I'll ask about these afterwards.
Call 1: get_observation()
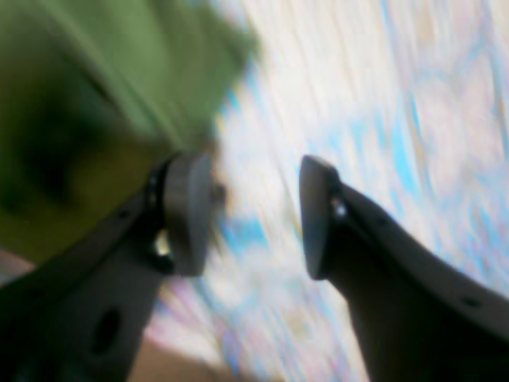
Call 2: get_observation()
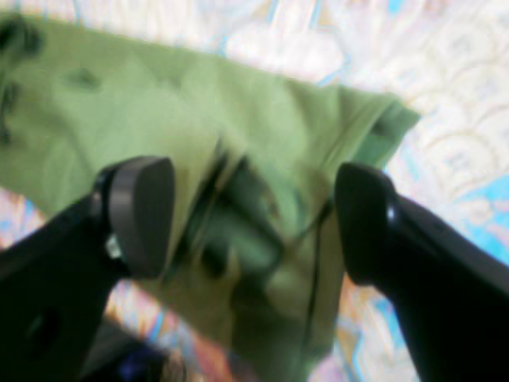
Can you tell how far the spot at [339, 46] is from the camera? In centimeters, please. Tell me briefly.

It's 18.4 cm away.

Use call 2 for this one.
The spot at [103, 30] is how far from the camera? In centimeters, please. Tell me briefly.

I'd estimate 24.1 cm.

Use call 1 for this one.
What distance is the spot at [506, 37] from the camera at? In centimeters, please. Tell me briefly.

I'd say 21.7 cm.

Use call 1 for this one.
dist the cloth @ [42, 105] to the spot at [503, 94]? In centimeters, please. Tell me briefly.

They're about 31.7 cm apart.

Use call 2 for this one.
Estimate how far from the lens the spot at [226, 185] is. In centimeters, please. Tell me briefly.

Roughly 18.8 cm from the viewpoint.

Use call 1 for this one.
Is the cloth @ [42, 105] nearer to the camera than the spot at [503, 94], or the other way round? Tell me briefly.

Going with the cloth @ [42, 105].

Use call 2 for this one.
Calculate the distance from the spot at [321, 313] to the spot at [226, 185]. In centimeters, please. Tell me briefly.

Straight line: 9.8 cm.

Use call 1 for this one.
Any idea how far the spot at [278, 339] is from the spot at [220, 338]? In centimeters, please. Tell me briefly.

Roughly 4.3 cm in a straight line.

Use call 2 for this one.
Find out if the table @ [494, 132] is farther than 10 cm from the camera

Yes.

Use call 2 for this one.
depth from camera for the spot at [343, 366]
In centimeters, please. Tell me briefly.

Roughly 17.0 cm from the viewpoint.

